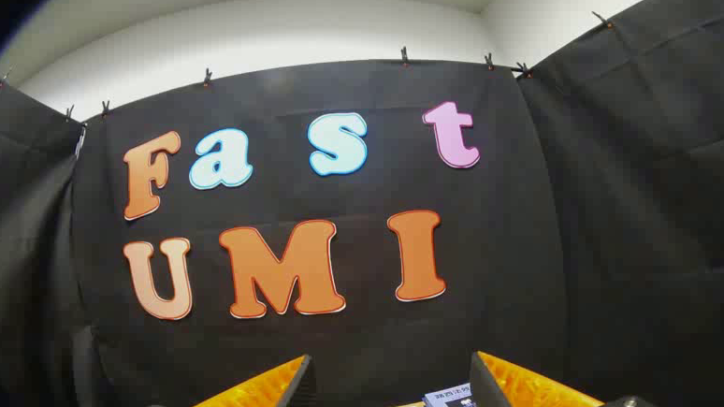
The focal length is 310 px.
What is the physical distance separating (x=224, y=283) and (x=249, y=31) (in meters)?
1.504

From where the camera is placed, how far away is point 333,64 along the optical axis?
1068mm

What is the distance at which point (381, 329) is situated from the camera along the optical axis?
81.6 cm

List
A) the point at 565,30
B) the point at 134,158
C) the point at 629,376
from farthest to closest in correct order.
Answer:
the point at 565,30 > the point at 134,158 > the point at 629,376

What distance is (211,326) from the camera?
79.0 cm

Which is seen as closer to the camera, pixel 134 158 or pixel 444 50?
pixel 134 158

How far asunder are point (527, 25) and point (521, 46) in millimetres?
178

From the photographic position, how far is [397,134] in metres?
0.990

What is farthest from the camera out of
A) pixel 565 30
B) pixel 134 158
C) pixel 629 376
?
pixel 565 30

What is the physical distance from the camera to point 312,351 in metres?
0.787

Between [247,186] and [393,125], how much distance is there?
1.709 feet

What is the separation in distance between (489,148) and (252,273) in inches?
35.93

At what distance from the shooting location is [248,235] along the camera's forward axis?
2.841ft

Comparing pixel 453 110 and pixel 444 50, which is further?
pixel 444 50

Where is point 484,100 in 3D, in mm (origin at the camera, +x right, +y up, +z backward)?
(459, 471, -1069)

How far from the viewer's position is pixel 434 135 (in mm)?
1005

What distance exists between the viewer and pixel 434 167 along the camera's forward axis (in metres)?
0.967

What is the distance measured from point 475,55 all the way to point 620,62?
911 mm

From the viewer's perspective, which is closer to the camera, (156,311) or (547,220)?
(156,311)

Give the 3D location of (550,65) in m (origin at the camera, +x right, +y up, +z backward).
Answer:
(0.758, 0.697, -0.987)

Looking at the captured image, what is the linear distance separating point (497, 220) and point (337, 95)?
2.396ft

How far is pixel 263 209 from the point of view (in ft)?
2.933

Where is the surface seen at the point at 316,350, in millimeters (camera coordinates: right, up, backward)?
(-142, -481, -789)
